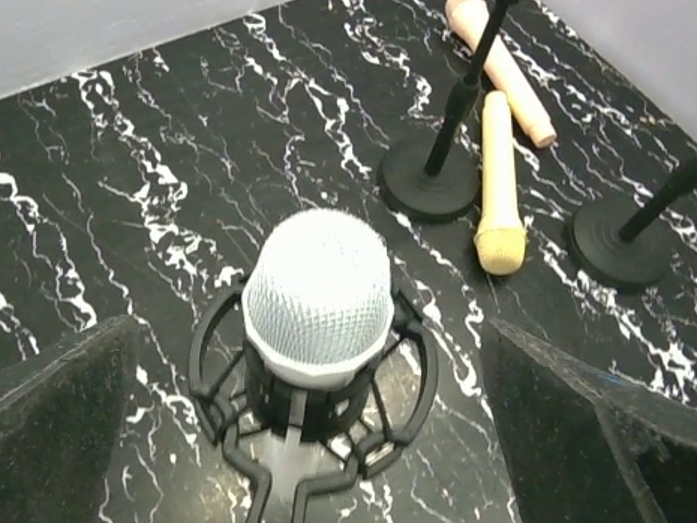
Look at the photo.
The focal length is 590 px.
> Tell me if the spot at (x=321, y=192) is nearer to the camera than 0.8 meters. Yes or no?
yes
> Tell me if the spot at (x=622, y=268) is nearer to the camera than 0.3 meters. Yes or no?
no
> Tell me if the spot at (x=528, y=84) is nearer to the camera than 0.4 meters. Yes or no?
no
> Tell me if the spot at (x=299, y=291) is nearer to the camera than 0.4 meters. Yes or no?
yes
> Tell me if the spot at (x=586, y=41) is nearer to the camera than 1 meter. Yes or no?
yes
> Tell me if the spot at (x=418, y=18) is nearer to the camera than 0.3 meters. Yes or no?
no
